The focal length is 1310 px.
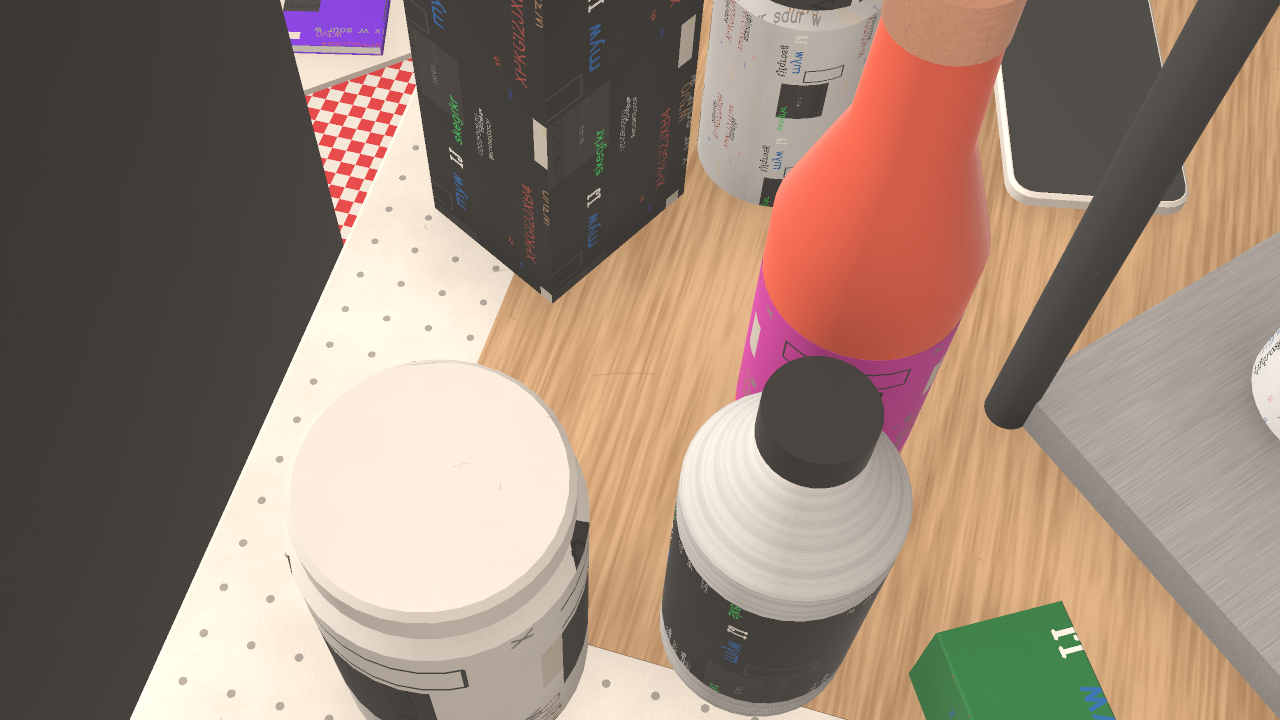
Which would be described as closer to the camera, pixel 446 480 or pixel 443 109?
pixel 446 480

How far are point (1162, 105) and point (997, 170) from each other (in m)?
0.209

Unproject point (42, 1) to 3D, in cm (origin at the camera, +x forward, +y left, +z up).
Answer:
(64.7, 29.5, 17.7)

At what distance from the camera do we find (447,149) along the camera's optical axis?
1.587 ft

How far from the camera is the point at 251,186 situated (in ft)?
3.091

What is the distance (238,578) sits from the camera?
0.445 meters

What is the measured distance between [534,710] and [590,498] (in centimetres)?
9.3

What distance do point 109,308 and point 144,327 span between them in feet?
0.164

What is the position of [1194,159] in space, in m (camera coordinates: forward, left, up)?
(0.558, -0.235, 0.085)

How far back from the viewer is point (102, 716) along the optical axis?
2.941 ft

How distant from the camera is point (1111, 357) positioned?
0.483 m

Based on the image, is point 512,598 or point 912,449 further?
point 912,449

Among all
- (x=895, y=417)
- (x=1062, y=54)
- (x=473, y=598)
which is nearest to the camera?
(x=473, y=598)

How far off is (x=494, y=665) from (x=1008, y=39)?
0.197 metres

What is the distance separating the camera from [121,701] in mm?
921

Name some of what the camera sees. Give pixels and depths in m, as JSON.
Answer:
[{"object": "jar", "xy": [443, 544], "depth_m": 0.321}]

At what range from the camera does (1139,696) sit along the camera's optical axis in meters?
0.435

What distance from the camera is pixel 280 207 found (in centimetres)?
100.3
